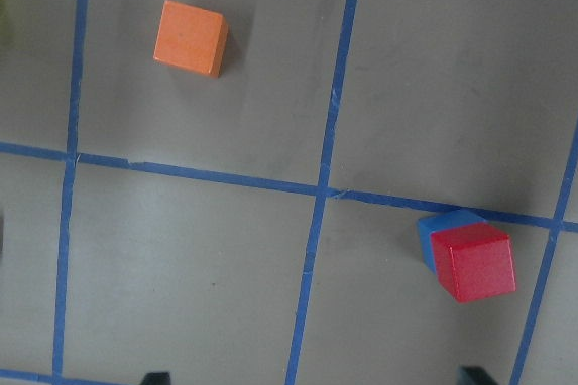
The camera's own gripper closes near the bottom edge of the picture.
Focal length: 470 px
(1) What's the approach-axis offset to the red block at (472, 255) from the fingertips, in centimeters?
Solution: 21.5 cm
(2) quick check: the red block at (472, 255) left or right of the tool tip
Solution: right
